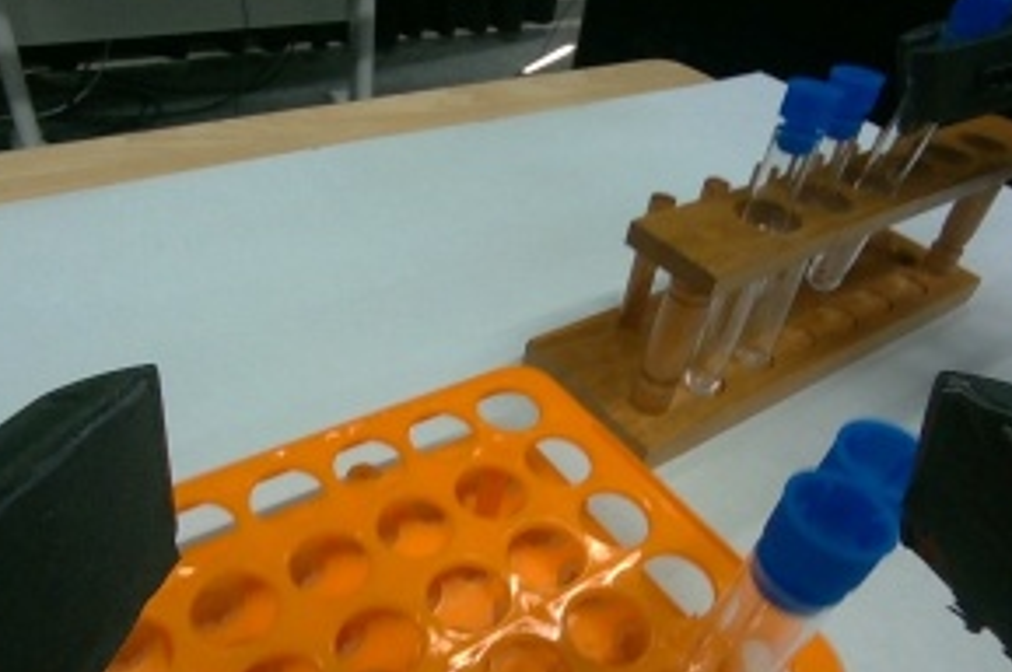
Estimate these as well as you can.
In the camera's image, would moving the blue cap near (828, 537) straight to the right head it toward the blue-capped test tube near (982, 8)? Yes.
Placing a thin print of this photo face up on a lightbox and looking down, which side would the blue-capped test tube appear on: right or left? Right.
